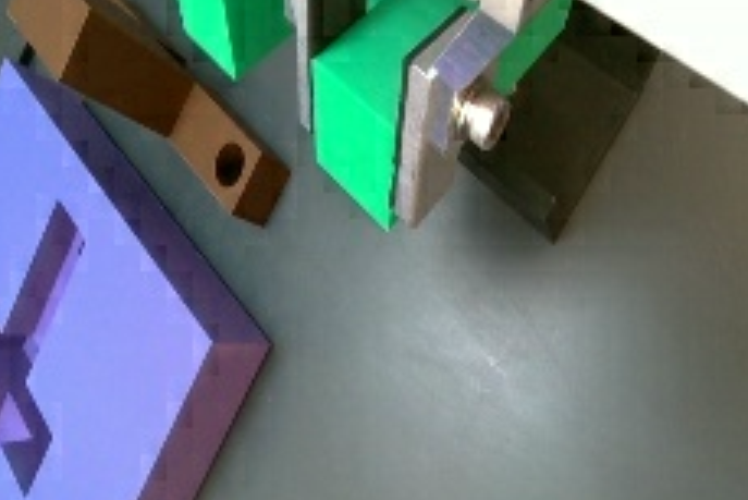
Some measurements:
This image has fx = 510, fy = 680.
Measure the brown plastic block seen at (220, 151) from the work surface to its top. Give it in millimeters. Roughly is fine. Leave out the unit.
30

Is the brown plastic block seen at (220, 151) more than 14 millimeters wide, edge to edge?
Yes

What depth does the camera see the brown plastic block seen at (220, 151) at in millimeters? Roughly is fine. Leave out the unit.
279

